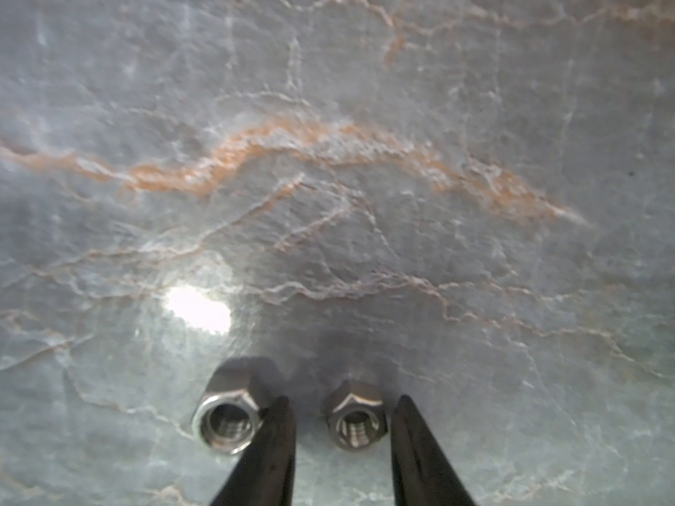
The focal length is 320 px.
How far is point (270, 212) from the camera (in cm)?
8.3
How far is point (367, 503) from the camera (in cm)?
10.3
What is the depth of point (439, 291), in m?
0.09
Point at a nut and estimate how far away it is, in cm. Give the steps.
Pixel: (237, 400)
Endpoints: (212, 450), (249, 371)
Apparent size = √((249 − 212)² + (450 − 371)²) = 87 px
Real size ≈ 2.3 cm
Depth = focal length × real size ÷ apparent size = 320 × 2.3 ÷ 87 = 8.5 cm
